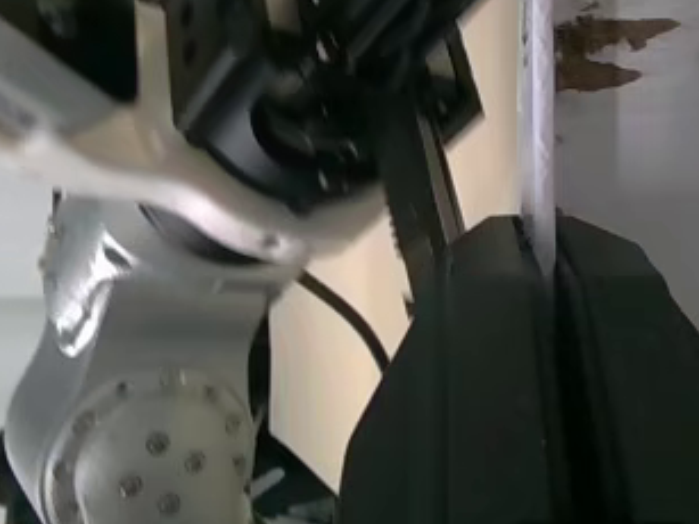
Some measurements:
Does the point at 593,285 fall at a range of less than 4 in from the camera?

Yes.

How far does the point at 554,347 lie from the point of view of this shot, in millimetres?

73 mm.

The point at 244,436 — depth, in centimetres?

24.2 cm.

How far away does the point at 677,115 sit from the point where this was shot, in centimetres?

10.5 cm.

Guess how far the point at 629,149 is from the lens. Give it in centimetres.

10.5 cm.

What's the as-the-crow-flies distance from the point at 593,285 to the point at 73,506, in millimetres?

193 mm.

